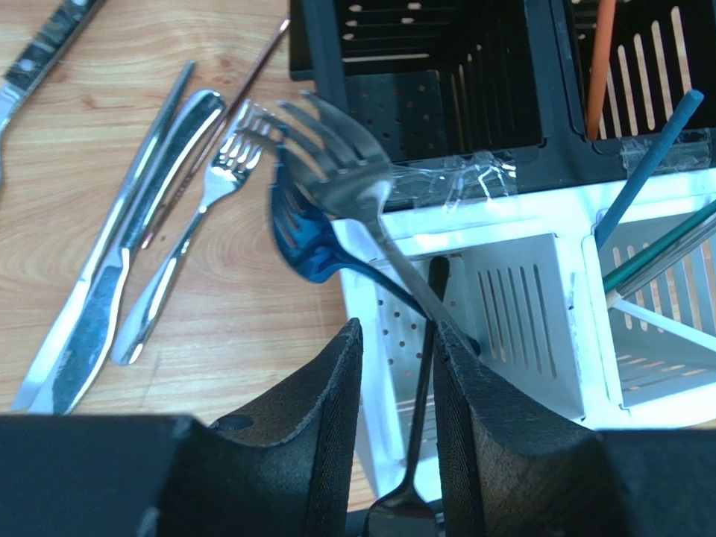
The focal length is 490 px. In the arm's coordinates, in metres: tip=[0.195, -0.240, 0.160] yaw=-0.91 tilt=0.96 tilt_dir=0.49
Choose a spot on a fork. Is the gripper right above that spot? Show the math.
Fork: at (235, 161)
Where the gripper would land: (381, 329)
Gap right in the image ≈ -0.064 m
Gap up in the image ≈ 0.093 m
Image right, in the arm's axes = (cos(yaw), sin(yaw)) = (cos(-0.91), sin(-0.91)) = (0.614, -0.790)
Image up, in the arm's axes = (-sin(yaw), cos(yaw)) = (0.790, 0.614)
Move = gap right × image right + gap up × image up = -0.064 × (0.614, -0.790) + 0.093 × (0.790, 0.614) = (0.034, 0.108) m
Target = tip + move = (0.195, -0.240) + (0.034, 0.108) = (0.229, -0.132) m
Distance to move = √(0.034² + 0.108²) = 0.113 m
Lined up (within 0.02 m)? 0.113 ≥ 0.02, so no
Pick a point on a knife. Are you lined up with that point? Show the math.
Knife: at (80, 362)
Where the gripper would land: (381, 329)
Gap right in the image ≈ -0.138 m
Gap up in the image ≈ -0.023 m
Image right, in the arm's axes = (cos(yaw), sin(yaw)) = (cos(-0.91), sin(-0.91)) = (0.614, -0.790)
Image up, in the arm's axes = (-sin(yaw), cos(yaw)) = (0.790, 0.614)
Move = gap right × image right + gap up × image up = -0.138 × (0.614, -0.790) + (-0.023) × (0.790, 0.614) = (-0.103, 0.095) m
Target = tip + move = (0.195, -0.240) + (-0.103, 0.095) = (0.092, -0.145) m
Distance to move = √((-0.103)² + 0.095²) = 0.140 m
Lined up (within 0.02 m)? 0.140 ≥ 0.02, so no
